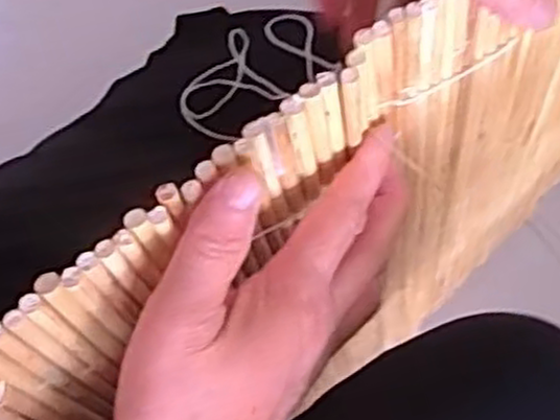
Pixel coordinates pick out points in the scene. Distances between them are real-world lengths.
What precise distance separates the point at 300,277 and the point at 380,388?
2.39 inches

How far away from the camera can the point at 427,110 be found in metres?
0.34

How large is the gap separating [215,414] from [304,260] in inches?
2.51

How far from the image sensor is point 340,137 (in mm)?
299

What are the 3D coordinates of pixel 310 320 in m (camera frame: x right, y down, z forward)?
(0.012, 0.040, 0.279)

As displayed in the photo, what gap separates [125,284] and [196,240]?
0.04 metres

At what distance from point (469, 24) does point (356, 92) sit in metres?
0.07

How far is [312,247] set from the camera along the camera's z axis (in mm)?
284

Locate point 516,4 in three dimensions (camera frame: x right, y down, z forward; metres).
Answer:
(0.085, -0.073, 0.273)

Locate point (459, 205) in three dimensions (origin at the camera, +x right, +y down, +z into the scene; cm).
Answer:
(11.3, -0.3, 47.7)

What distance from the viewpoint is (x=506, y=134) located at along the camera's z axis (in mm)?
436

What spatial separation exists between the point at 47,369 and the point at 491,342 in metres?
0.16

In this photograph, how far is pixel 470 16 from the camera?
29.9cm

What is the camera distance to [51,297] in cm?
25.9

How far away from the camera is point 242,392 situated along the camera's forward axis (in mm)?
259

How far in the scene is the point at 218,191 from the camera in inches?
10.16

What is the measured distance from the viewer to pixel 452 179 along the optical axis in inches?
16.84
